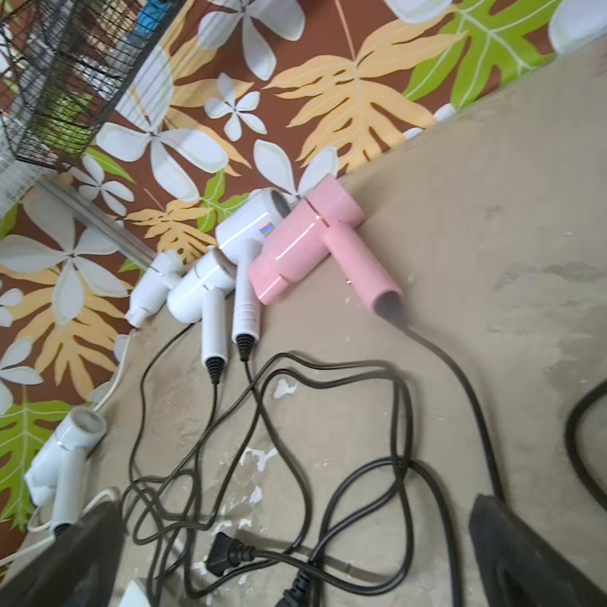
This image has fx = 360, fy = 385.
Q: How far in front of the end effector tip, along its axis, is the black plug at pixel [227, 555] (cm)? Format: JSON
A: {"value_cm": 11.3}
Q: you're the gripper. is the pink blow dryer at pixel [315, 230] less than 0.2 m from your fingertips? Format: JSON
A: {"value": false}
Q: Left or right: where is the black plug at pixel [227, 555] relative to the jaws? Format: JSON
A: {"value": "left"}
